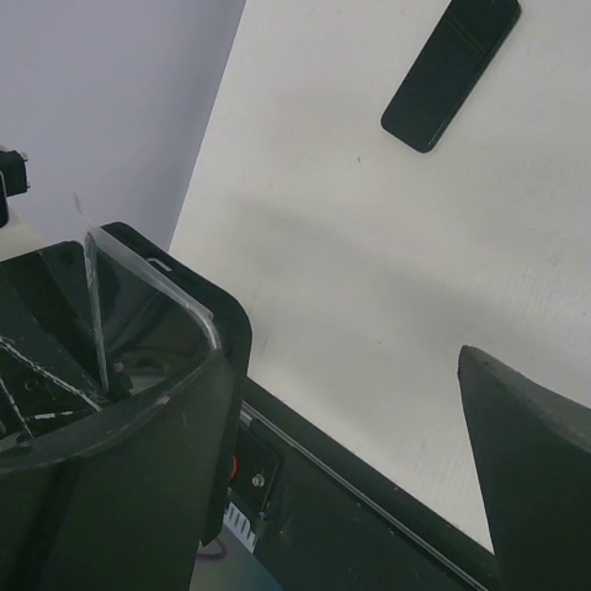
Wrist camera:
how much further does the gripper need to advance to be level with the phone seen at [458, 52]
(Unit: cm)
36.5
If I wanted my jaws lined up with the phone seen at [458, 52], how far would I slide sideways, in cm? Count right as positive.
+10.0
